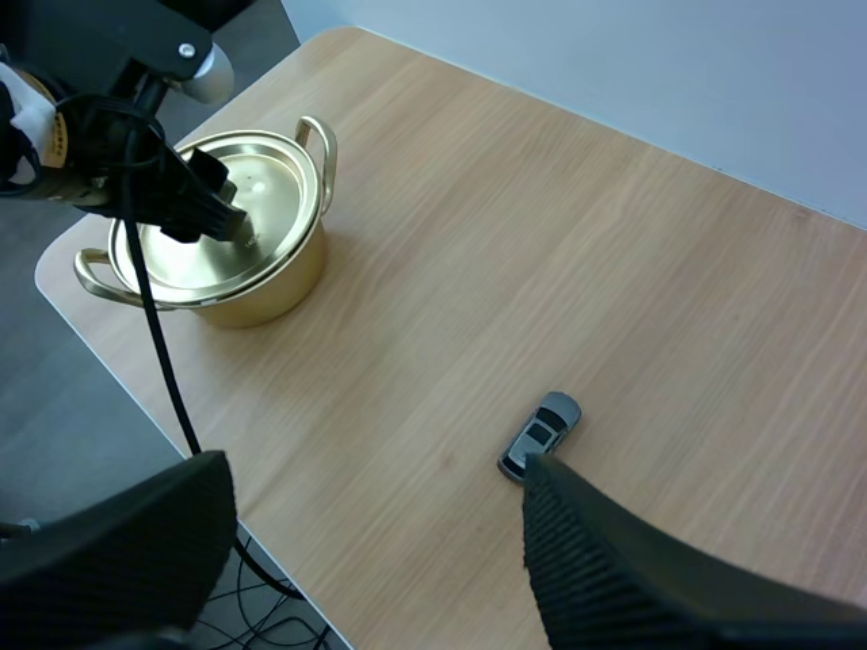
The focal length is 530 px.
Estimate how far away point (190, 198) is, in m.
0.29
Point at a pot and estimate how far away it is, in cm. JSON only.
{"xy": [239, 283], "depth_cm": 36.6}
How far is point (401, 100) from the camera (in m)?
0.54
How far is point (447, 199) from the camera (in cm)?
46.6
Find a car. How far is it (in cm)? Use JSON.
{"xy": [556, 416], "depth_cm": 34.1}
